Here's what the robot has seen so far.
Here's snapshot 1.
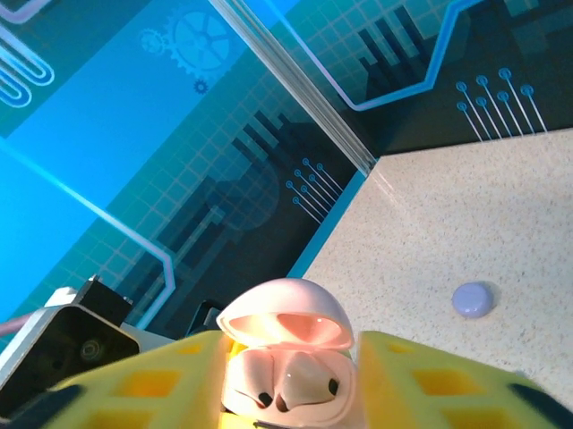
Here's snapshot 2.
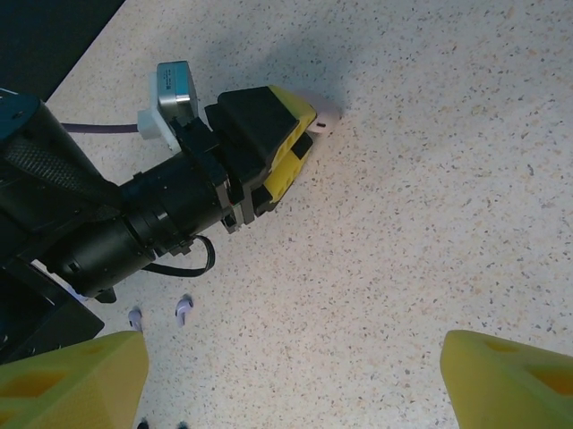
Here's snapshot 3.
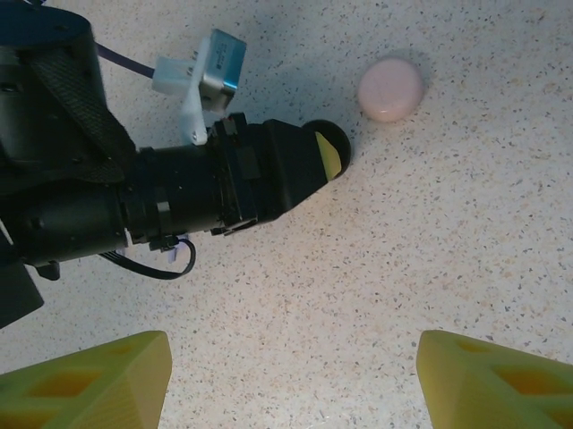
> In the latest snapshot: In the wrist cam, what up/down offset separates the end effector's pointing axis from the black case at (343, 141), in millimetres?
4 up
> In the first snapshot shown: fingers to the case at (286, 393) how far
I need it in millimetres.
26
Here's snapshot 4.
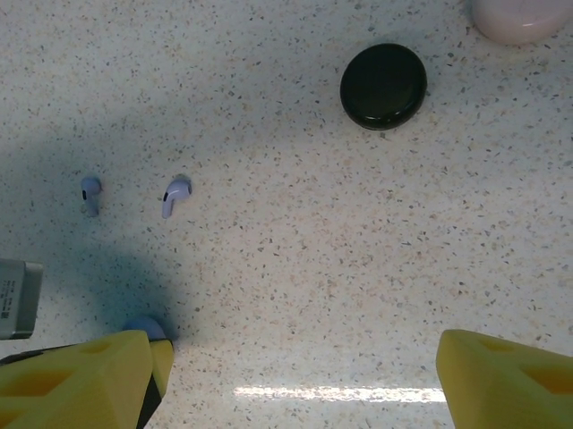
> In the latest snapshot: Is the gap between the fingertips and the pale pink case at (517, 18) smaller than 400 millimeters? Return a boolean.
true
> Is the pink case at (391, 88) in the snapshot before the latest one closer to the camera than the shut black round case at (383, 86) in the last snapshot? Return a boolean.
false
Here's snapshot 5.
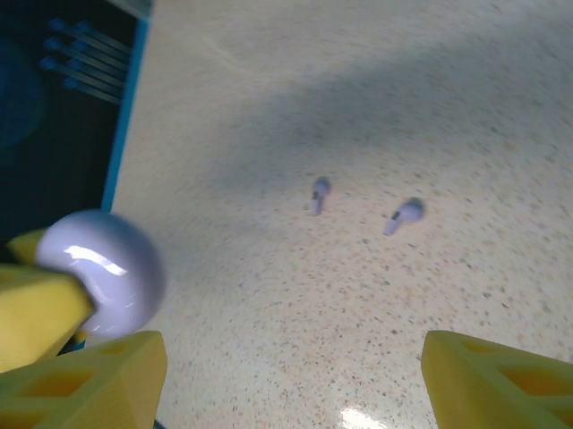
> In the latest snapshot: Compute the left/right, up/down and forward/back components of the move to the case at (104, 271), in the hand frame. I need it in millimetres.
62 left; 5 up; 28 forward
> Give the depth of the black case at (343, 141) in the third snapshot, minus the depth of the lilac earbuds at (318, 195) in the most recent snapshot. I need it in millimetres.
-43
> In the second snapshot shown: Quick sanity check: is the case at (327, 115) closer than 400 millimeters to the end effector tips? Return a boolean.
true
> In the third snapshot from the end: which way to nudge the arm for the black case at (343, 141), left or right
right
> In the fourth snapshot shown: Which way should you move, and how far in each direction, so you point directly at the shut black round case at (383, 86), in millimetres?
52 right; 52 up
